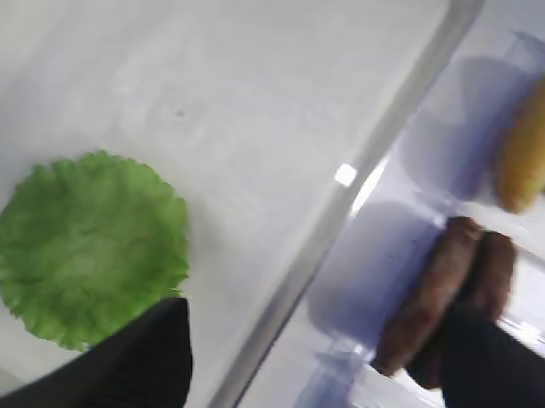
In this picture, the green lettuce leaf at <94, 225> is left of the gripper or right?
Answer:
Confirmed: left.
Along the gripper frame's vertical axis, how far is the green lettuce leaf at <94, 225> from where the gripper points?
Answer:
It's 35 mm down in the gripper's frame.
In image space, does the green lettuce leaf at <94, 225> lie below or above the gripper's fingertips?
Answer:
In the 2D image, the green lettuce leaf at <94, 225> is above the gripper's fingertips.
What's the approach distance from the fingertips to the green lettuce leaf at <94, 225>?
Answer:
157 mm ahead.
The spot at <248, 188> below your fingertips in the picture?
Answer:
No.
